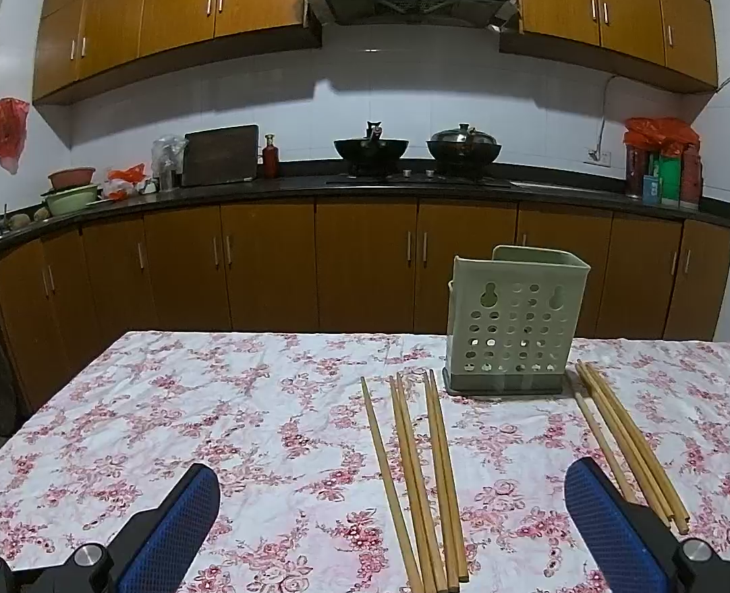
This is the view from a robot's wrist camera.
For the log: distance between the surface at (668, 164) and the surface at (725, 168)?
Taking depth into account, the surface at (668, 164) and the surface at (725, 168) are 0.33 m apart.

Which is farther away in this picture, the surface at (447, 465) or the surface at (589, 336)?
Out of the surface at (447, 465) and the surface at (589, 336), the one further from the camera is the surface at (589, 336).

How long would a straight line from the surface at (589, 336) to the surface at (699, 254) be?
The surface at (589, 336) and the surface at (699, 254) sit about 0.69 m from each other.

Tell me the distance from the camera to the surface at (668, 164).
The camera's distance to the surface at (668, 164) comes out to 1.64 m.

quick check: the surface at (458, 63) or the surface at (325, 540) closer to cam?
Between the surface at (458, 63) and the surface at (325, 540), the one more in the foreground is the surface at (325, 540).

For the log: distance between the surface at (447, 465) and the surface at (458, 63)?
The distance of the surface at (447, 465) from the surface at (458, 63) is about 2.05 m.

